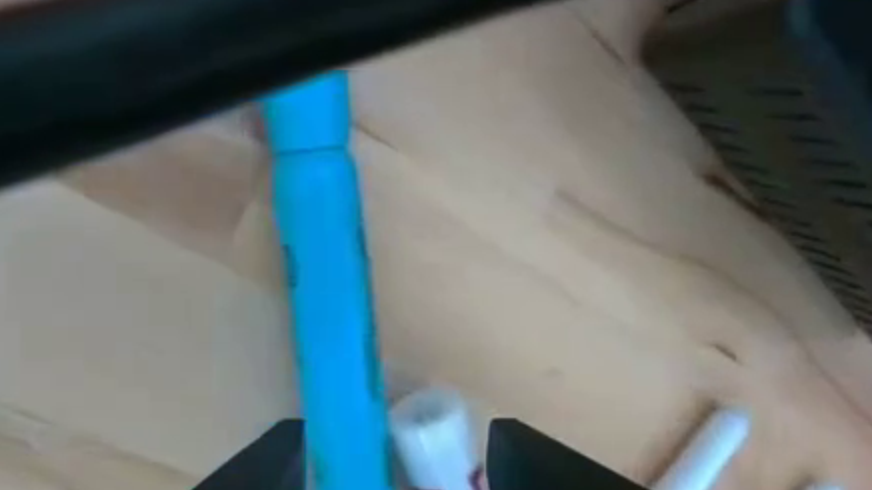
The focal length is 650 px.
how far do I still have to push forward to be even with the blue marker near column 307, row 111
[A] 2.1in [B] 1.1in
B
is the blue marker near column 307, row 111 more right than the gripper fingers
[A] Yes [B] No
B
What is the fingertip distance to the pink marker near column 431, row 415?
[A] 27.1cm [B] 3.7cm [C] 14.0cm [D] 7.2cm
B
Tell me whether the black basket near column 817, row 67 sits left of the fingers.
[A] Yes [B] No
B
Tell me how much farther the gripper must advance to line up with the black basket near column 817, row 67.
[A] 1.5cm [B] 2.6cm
B
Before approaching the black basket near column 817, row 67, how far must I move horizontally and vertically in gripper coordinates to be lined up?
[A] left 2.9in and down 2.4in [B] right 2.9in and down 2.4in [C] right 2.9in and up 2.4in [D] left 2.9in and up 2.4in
C
